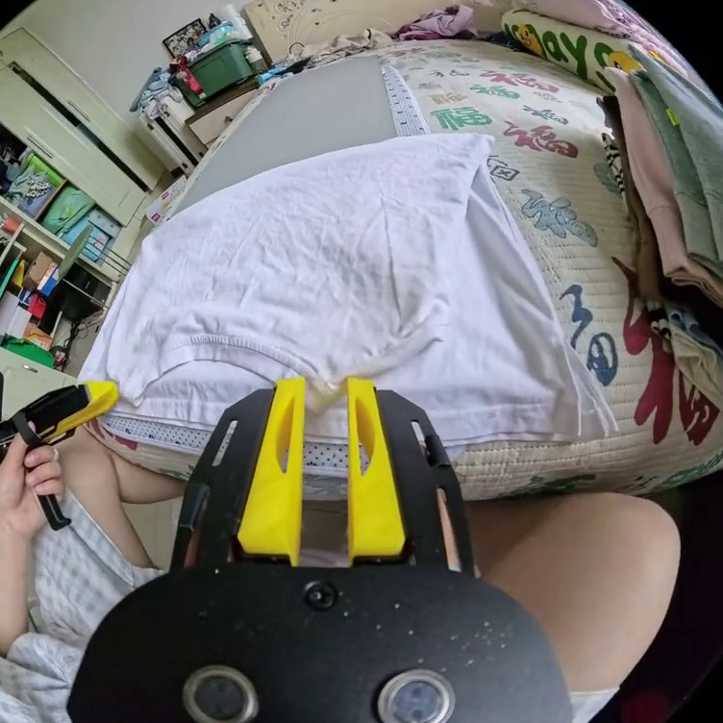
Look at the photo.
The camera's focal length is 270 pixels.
camera range to pixel column 270, row 204 (m): 0.366
lens-to-pixel column 460, row 305 distance (m): 0.254
pixel column 260, row 277 depth from viewpoint (m): 0.313
pixel column 120, row 305 minus pixel column 289, row 286 depth (m): 0.109
d(pixel column 289, row 286, pixel column 260, row 277) (m): 0.052
pixel column 293, row 267 distance from viewpoint (m): 0.304
distance between pixel column 460, row 305 and pixel column 120, row 305 (m): 0.591
